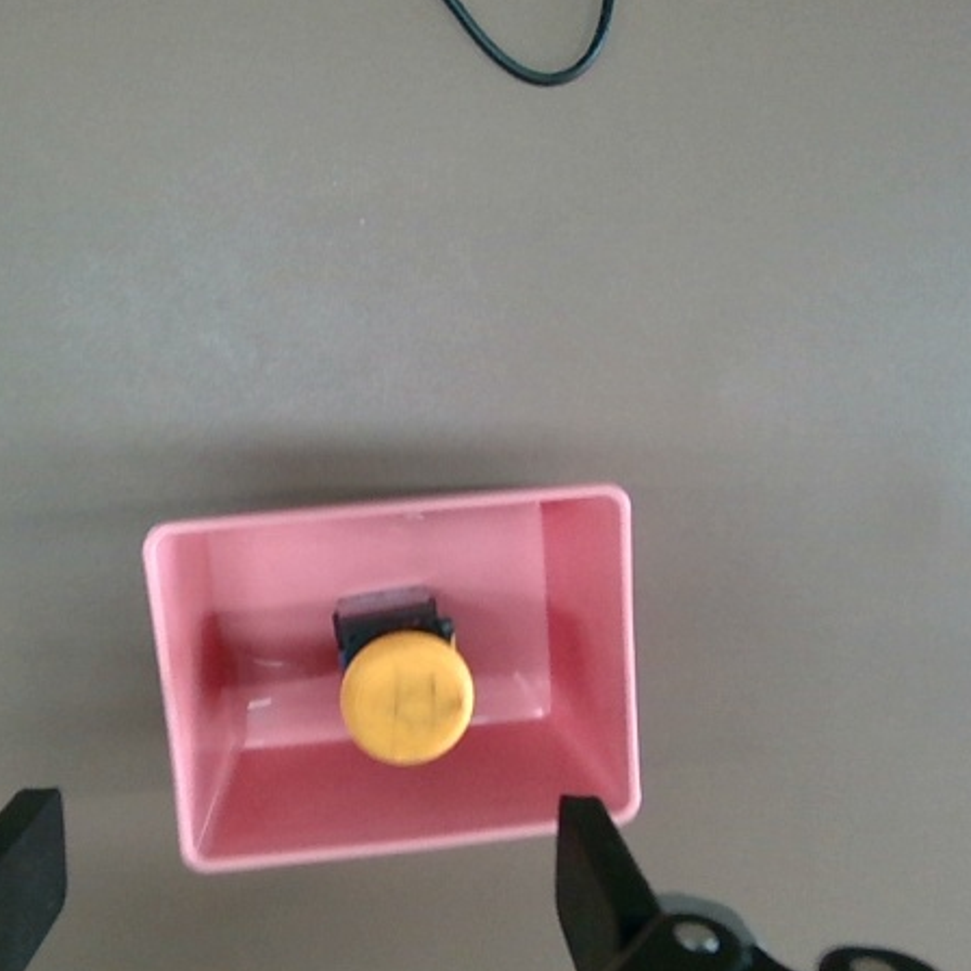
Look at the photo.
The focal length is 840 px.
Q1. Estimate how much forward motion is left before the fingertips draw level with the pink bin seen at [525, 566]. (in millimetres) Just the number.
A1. 160

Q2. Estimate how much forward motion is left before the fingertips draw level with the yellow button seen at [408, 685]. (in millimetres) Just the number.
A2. 77

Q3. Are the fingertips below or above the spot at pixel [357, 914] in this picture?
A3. above

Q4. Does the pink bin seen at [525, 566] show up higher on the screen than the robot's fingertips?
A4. yes

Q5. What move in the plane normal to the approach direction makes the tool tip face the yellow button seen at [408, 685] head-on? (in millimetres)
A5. right 21 and up 1

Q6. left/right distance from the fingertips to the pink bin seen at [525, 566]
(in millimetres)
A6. right 70

